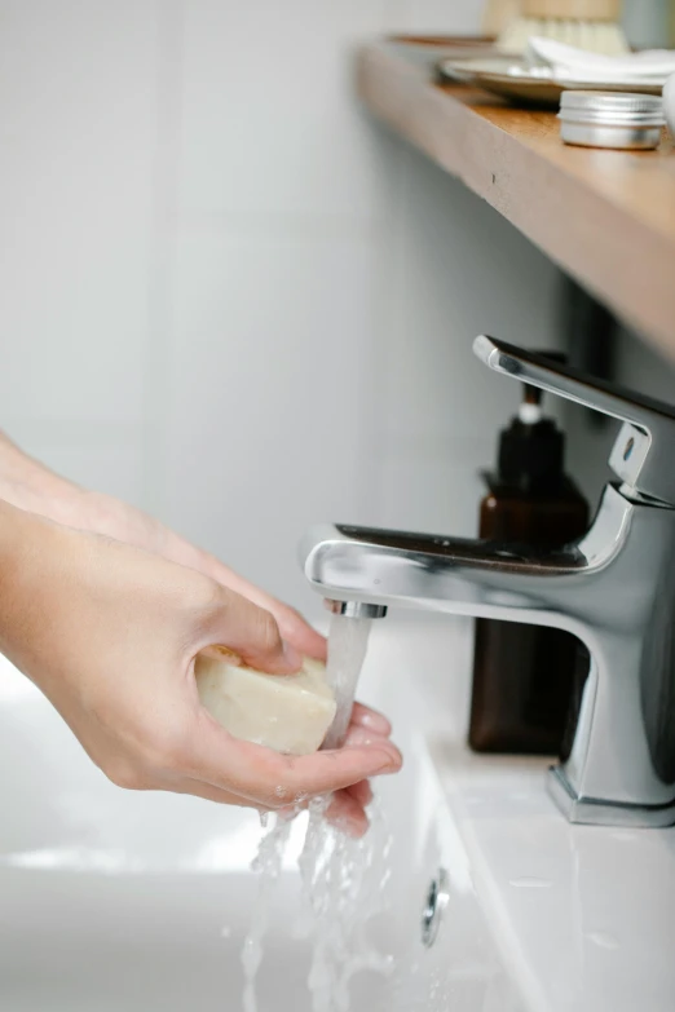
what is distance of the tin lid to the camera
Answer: 88.8 centimetres
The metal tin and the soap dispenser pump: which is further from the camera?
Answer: The soap dispenser pump
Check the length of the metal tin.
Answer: 4.8 centimetres
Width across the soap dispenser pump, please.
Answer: 5.7 centimetres
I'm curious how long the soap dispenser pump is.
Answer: 21.7 centimetres
